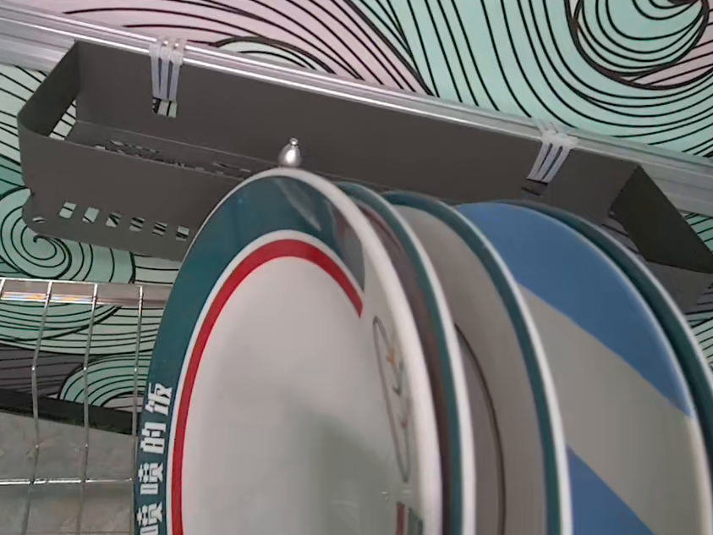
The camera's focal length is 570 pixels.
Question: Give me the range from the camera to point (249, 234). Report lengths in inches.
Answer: 8.9 in

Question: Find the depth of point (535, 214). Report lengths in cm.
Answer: 20.6 cm

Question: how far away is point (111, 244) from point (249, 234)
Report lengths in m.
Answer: 0.121 m

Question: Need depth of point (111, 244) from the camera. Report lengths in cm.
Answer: 30.2 cm

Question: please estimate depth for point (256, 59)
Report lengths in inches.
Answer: 16.2 in

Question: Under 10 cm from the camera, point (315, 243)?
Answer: No

